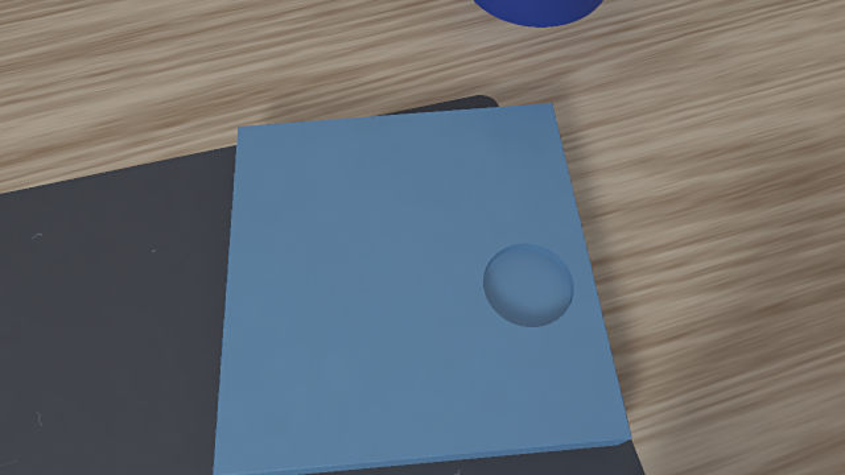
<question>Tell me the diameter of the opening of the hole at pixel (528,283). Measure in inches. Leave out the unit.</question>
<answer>1.5</answer>
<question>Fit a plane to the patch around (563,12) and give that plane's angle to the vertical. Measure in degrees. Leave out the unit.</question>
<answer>1</answer>
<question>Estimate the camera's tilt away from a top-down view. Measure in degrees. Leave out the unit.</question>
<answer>27</answer>
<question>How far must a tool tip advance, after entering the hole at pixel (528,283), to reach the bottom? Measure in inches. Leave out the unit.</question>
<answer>0.2</answer>
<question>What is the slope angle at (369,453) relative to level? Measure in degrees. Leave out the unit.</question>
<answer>0</answer>
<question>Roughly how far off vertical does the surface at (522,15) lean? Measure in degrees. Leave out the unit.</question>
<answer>1</answer>
